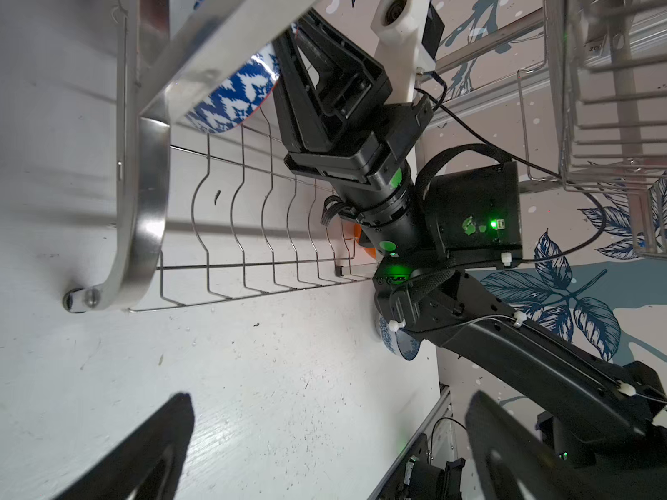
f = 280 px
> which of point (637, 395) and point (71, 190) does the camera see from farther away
point (637, 395)
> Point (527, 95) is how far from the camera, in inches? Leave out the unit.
27.3
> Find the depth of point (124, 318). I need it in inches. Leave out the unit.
8.5
